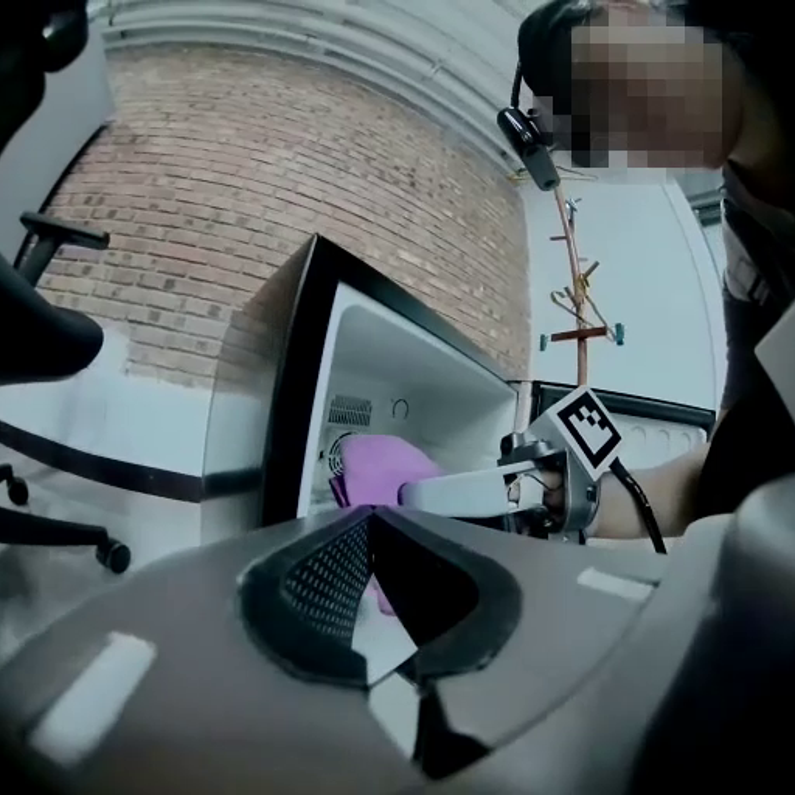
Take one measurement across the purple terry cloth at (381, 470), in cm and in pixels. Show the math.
Real size ≈ 8.1 cm
Edges: (343, 470), (441, 470)
Apparent size = 441 − 343 = 98 px
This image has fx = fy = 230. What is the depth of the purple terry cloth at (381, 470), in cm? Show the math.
Distance from the camera = focal length × real size ÷ apparent size = 230 × 8.1 ÷ 98 = 19.0 cm
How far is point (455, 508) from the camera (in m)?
0.150
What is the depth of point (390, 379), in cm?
43.0
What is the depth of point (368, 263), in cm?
88.1
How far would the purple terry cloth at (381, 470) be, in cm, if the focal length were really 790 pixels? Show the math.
Distance from the camera = focal length × real size ÷ apparent size = 790 × 8.1 ÷ 98 = 65.3 cm
